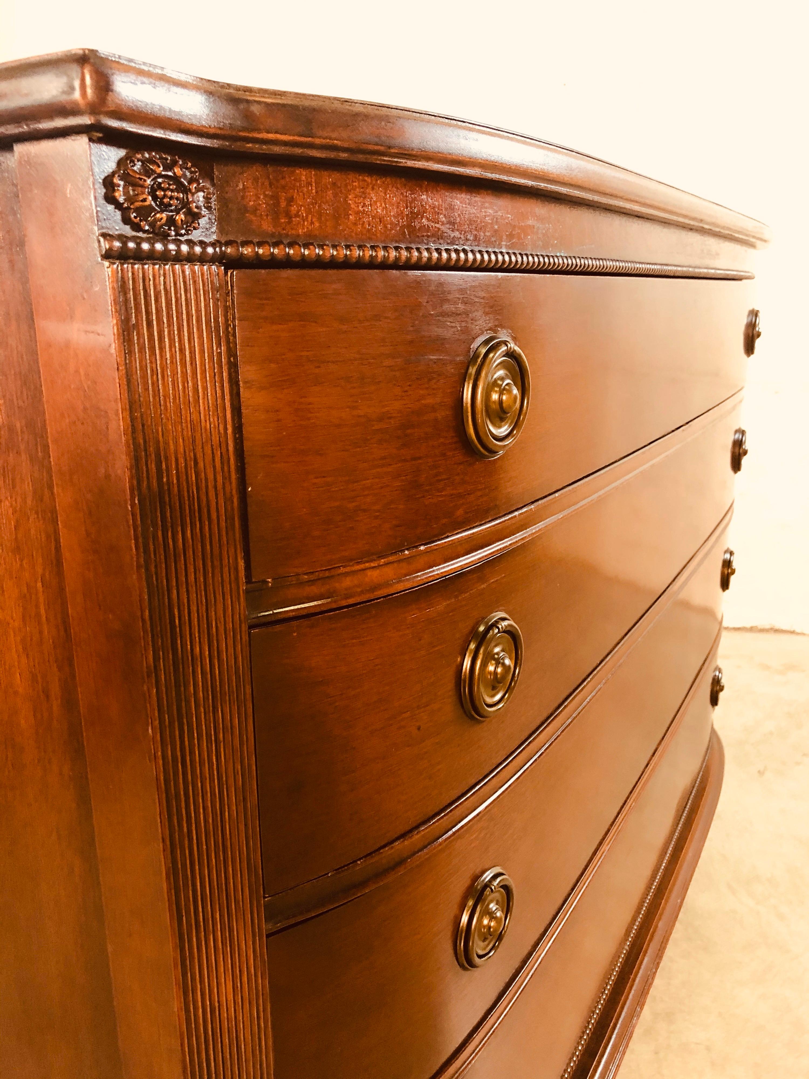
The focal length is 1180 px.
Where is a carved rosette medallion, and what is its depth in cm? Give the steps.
Position in the image: (159, 193)
Edges: (112, 173), (205, 214)
Size in pixels = sqrt((205 - 112)^2 + (214 - 173)^2) = 102 px
Actual size ≈ 5.6 cm
Distance from the camera = focal length * actual size / size in pixels = 1180 * 5.6 / 102 = 64.8 cm
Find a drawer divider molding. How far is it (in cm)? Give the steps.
Position in the image: (462, 542)
Edges: (250, 624), (738, 399)
Size in pixels = sqrt((738 - 250)^2 + (624 - 399)^2) = 537 px
Actual size ≈ 38.3 cm
Distance from the camera = focal length * actual size / size in pixels = 1180 * 38.3 / 537 = 84.2 cm
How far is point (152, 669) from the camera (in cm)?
70.0
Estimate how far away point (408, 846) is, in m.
0.875
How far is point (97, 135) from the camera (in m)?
0.628
